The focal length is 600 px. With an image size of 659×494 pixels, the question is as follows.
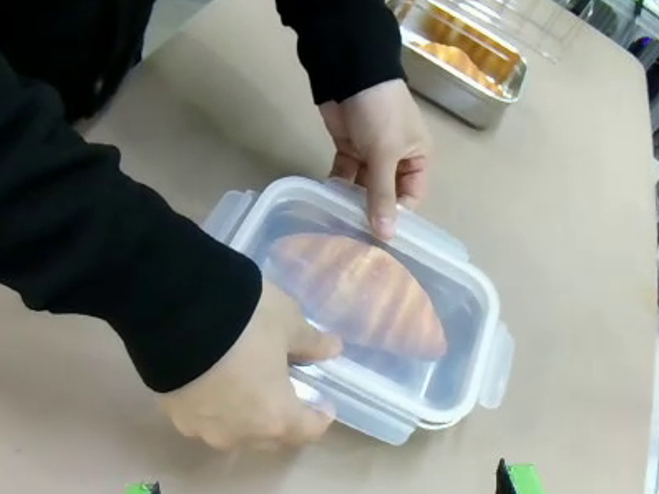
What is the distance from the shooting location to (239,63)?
59.8cm

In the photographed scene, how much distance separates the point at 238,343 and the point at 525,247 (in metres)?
0.373

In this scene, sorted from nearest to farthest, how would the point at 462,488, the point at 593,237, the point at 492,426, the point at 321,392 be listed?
the point at 321,392 → the point at 462,488 → the point at 492,426 → the point at 593,237

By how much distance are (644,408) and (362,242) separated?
33.3 cm

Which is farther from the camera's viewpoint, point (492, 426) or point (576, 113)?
point (576, 113)

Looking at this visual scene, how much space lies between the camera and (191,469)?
14.11 inches

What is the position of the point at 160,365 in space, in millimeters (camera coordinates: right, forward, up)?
(-84, 286, -58)

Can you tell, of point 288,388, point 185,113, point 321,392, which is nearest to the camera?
point 288,388

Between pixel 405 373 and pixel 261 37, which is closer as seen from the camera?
pixel 405 373

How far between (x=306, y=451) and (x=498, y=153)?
412 millimetres

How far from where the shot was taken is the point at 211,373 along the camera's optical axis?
0.964 ft

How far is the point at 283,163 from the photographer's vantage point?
1.758 ft

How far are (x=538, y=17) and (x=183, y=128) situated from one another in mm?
678

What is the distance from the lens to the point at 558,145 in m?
0.708

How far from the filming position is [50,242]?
0.823 feet

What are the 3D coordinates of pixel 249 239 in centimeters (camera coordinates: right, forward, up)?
(-5.4, 40.6, 0.5)

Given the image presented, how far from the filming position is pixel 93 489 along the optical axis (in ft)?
1.081

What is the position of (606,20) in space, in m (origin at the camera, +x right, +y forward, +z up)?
(1.034, 2.000, 0.872)

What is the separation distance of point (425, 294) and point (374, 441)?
0.114m

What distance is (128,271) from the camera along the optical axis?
26.7 cm

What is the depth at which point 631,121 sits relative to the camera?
2.728ft

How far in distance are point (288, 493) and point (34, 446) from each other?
0.552 ft

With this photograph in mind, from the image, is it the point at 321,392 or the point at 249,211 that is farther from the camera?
the point at 249,211
